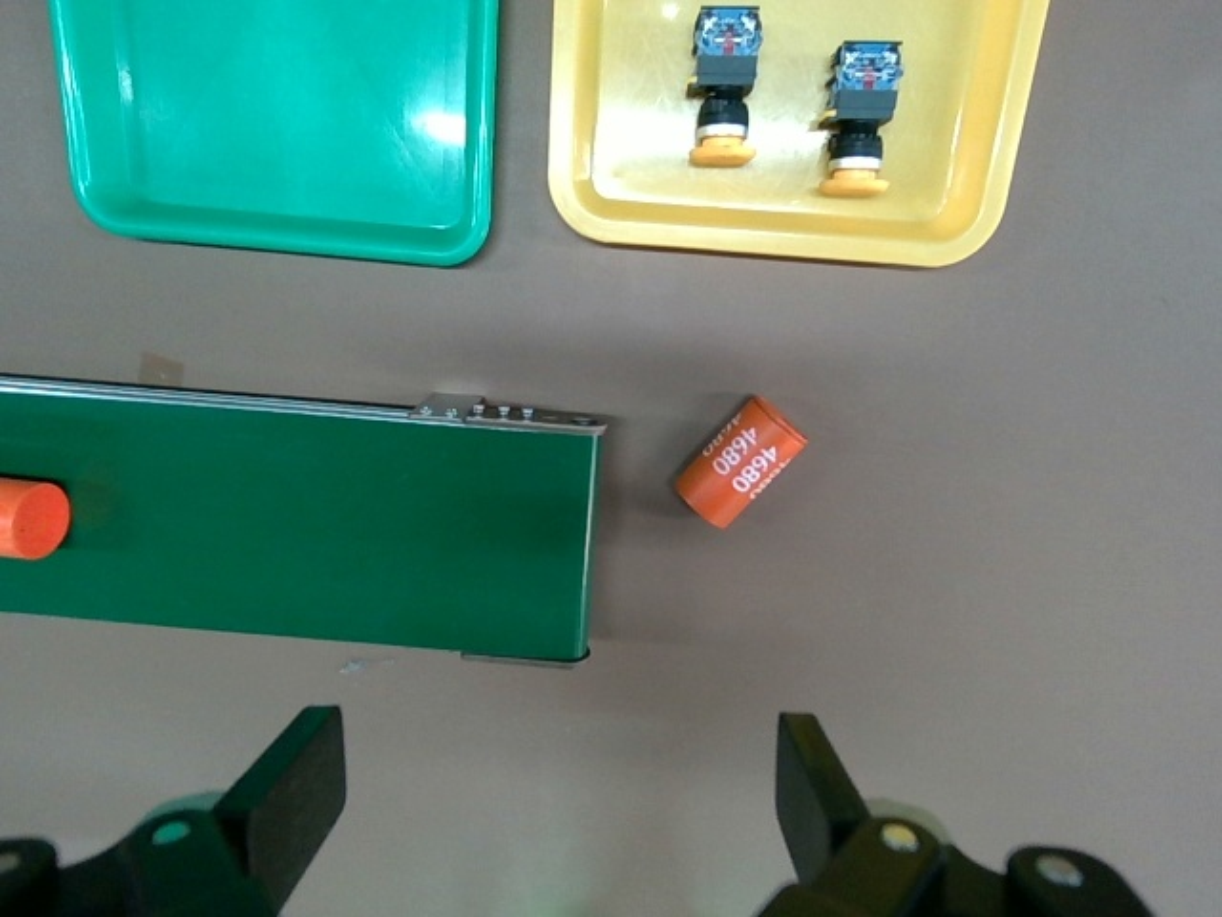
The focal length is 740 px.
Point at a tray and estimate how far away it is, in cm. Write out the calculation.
Pixel: (625, 186)
Edges: (550, 133), (1018, 133)
Size in the image = 1018 - 550 = 468 px
True size: about 26.6 cm
Distance from the camera = focal length * true size / size in the image = 740 * 26.6 / 468 = 42.1 cm
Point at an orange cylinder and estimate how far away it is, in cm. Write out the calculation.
Pixel: (757, 440)
Edges: (695, 510), (782, 416)
Size in the image = sqrt((782 - 695)^2 + (510 - 416)^2) = 128 px
True size: about 8.1 cm
Distance from the camera = focal length * true size / size in the image = 740 * 8.1 / 128 = 46.8 cm
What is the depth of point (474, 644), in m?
0.47
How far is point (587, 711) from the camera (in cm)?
56.4
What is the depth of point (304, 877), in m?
0.62
